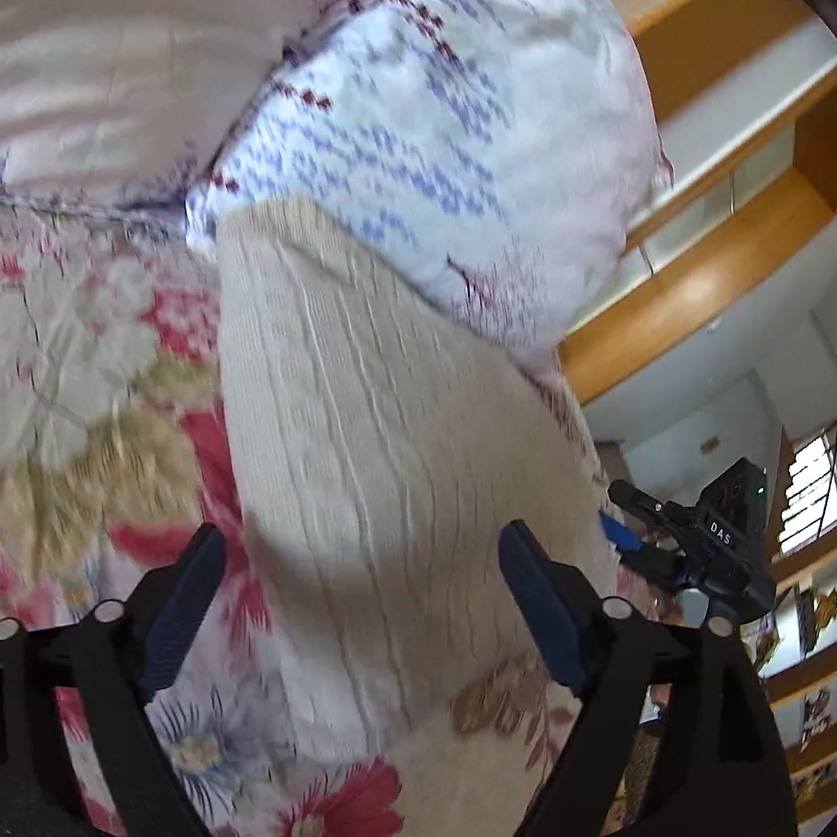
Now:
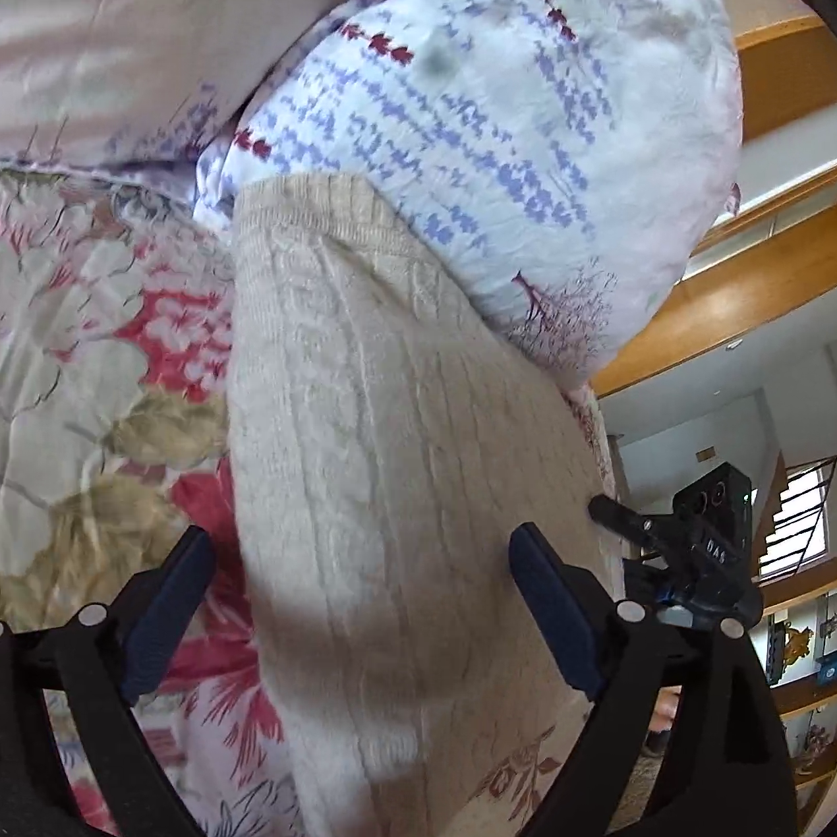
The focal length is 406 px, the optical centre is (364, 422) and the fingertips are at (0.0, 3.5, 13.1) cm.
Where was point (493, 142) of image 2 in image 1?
[404, 156]
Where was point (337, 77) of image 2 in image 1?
[280, 127]
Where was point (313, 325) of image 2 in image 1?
[279, 309]
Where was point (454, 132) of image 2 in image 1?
[372, 154]
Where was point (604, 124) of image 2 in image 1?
[499, 125]
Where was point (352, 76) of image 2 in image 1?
[291, 124]
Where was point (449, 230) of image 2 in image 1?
[381, 229]
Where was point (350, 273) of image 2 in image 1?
[305, 266]
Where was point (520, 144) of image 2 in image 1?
[426, 153]
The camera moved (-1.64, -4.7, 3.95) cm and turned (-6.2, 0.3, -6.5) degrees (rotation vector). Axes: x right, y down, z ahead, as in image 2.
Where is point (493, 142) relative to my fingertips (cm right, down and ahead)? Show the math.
In image 1: (404, 156)
Lens distortion: too large to triangulate
Depth by eye ≈ 14.1 cm
Right of the camera ≈ 5.7 cm
Down from the camera ≈ -12.4 cm
Offset = (right, down, depth) − fingertips = (5.7, -12.4, 14.1) − (0.0, 3.5, 13.1) = (5.7, -15.9, 1.0) cm
Is that point where the fingertips would close? no
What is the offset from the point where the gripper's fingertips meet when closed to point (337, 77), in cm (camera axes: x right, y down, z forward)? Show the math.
In image 1: (280, 127)
Lens distortion: too large to triangulate
Depth by eye ≈ 11.5 cm
Right of the camera ≈ -1.1 cm
Down from the camera ≈ -13.5 cm
Offset = (right, down, depth) − fingertips = (-1.1, -13.5, 11.5) − (0.0, 3.5, 13.1) = (-1.1, -17.0, -1.6) cm
Is that point where the fingertips would close? no
